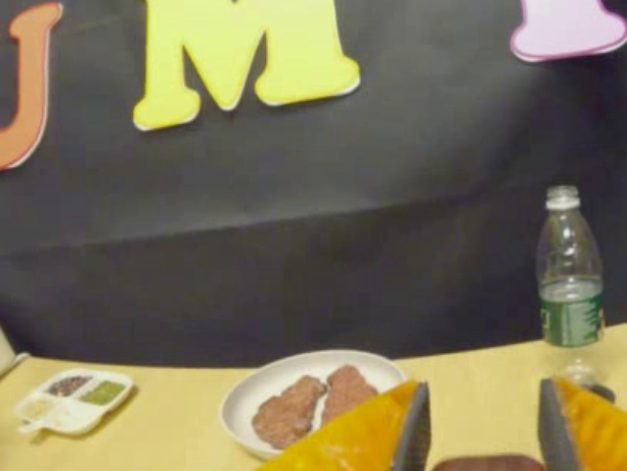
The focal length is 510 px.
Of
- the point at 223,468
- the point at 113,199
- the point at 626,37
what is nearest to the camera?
the point at 223,468

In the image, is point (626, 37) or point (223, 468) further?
point (626, 37)

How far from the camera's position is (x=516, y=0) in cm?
57.1

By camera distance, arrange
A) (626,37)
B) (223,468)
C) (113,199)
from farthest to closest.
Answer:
(113,199) → (626,37) → (223,468)

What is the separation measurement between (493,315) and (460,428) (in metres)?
0.29

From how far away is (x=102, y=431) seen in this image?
525 mm

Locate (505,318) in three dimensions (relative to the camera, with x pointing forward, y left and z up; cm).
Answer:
(68.0, -27.4, -14.3)

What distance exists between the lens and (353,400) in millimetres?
518

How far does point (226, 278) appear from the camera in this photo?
75.5 centimetres

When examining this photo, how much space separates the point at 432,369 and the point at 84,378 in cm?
50.8

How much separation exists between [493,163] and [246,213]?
0.36m

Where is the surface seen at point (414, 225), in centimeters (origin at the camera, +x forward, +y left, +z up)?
(67.5, -13.9, 1.6)

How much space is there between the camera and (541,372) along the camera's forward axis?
0.49 m

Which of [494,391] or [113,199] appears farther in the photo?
[113,199]

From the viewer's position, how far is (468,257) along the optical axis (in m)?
0.67

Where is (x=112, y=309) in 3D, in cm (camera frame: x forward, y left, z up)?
(79.2, 35.5, -14.4)

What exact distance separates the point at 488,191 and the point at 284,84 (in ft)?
1.10

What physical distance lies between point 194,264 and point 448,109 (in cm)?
45.9

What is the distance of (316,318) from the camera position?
0.74 metres

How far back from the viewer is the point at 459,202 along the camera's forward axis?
0.65 m

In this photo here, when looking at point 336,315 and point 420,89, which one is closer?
point 420,89

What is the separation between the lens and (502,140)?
2.029ft
